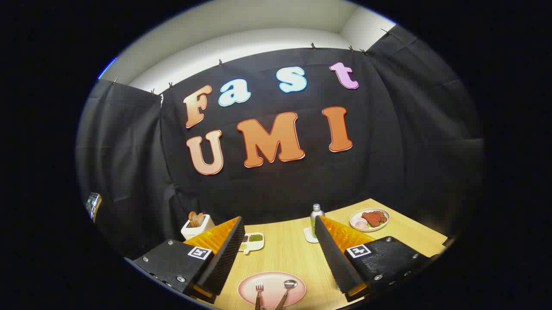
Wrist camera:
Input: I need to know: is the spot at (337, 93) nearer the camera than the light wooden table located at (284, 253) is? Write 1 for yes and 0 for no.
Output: 0
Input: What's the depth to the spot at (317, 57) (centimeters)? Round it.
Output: ~75 cm.
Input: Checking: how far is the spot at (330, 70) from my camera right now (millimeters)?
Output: ~752 mm.
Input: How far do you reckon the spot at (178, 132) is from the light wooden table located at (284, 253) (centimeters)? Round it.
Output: ~110 cm.
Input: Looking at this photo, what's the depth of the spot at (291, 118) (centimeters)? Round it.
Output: ~78 cm.
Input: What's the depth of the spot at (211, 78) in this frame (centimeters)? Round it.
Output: ~81 cm.
